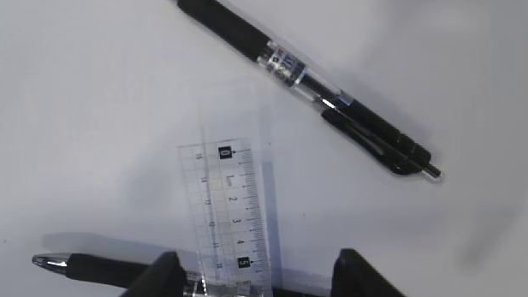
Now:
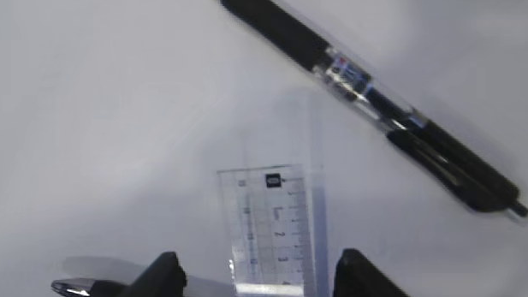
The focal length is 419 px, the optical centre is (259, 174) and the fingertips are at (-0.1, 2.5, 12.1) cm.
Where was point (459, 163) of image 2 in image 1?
[380, 134]
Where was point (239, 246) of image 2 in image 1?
[198, 211]
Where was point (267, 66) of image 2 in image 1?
[218, 59]
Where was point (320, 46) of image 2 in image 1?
[262, 40]
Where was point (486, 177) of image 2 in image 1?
[403, 145]
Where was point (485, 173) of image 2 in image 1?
[401, 141]
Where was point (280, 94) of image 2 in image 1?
[230, 82]
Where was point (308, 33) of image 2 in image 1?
[252, 30]
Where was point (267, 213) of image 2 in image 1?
[221, 181]
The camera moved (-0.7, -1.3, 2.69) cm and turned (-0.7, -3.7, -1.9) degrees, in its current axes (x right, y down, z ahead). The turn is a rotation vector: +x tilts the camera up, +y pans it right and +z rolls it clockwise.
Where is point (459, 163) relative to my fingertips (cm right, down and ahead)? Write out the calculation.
In image 1: (380, 134)
Lens distortion: small
With the camera's turn undone = (380, 134) rotated by (0.7, 3.7, 1.9) degrees = (411, 133)
Shift in x = 411 − 459 = -48 px
Pixels from centre = 411 − 259 = 152 px
Depth = (focal length × move right − pixels from centre × move ahead) / shift = (419 × (-0.7) − 152 × 2.69) / (-48) = (-293.3 − 408.88) / (-48) = -702.18 / (-48) = 14.6 cm
Right of the camera = (x − centre x) × depth / focal length = (459 − 259) × 14.6 / 419 = 7.0 cm
Down from the camera = (y − centre y) × depth / focal length = (163 − 174) × 14.6 / 419 = -0.4 cm
From the fingertips = (right, down, depth) − fingertips = (7.0, -0.4, 14.6) − (-0.1, 2.5, 12.1) = (7.1, -2.9, 2.5) cm
If I closed now, would that point be between the fingertips? no
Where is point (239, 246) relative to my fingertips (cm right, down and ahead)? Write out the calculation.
In image 1: (198, 211)
Lens distortion: small
With the camera's turn undone = (198, 211) rotated by (0.7, 3.7, 1.9) degrees = (224, 204)
Shift in y = 204 − 246 = -42 px
Pixels from centre = 204 − 174 = 30 px
Depth = (focal length × move down − pixels from centre × move ahead) / shift = (419 × (-1.3) − 30 × 2.69) / (-42) = (-544.7 − 80.7) / (-42) = -625.4 / (-42) = 14.9 cm
Right of the camera = (x − centre x) × depth / focal length = (239 − 259) × 14.9 / 419 = -0.7 cm
Down from the camera = (y − centre y) × depth / focal length = (246 − 174) × 14.9 / 419 = 2.6 cm
From the fingertips = (right, down, depth) − fingertips = (-0.7, 2.6, 14.9) − (-0.1, 2.5, 12.1) = (-0.6, 0.1, 2.8) cm
If I closed now, would that point be between the fingertips? no
